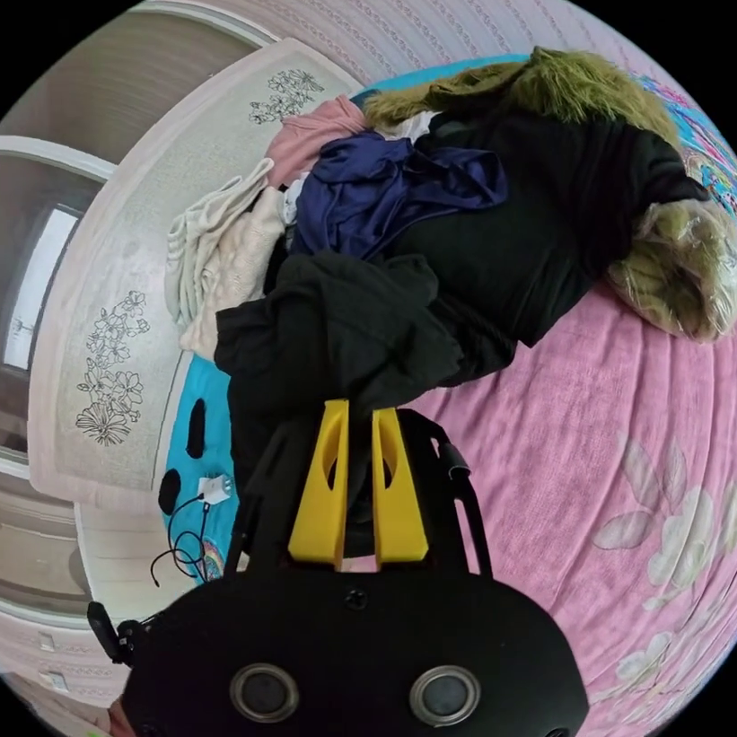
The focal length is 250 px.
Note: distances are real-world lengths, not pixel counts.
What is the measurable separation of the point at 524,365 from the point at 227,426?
0.61 meters

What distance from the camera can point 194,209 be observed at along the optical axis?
0.37 meters

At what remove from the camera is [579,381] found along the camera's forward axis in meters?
0.20

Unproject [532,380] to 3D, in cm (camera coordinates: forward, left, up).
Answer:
(22.6, -16.7, -0.7)

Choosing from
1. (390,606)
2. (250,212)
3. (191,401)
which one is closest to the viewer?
(390,606)

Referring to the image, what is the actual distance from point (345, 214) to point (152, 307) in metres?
0.73

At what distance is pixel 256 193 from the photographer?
17.20 inches

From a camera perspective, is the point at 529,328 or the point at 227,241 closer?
the point at 529,328

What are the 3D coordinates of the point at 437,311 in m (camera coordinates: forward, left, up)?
(0.247, -0.069, 0.057)

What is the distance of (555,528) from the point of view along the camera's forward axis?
0.546 ft

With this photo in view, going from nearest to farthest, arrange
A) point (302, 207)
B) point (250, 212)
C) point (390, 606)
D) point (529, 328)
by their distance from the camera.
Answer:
1. point (390, 606)
2. point (529, 328)
3. point (302, 207)
4. point (250, 212)

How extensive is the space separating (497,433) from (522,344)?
3.83 inches

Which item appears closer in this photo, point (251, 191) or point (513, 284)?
point (513, 284)

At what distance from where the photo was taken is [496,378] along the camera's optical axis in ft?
0.81

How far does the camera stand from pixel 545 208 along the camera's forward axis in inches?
7.89

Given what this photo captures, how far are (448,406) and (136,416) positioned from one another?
0.95m

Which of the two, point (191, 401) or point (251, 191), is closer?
point (251, 191)

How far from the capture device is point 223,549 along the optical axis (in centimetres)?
42.8

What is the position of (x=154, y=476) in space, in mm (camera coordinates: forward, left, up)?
(675, 803, -375)

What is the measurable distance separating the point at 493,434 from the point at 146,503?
116.1cm

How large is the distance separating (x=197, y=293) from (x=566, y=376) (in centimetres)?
66.2

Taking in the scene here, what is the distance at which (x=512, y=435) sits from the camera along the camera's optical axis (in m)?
0.22

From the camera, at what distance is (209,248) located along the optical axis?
1.334ft
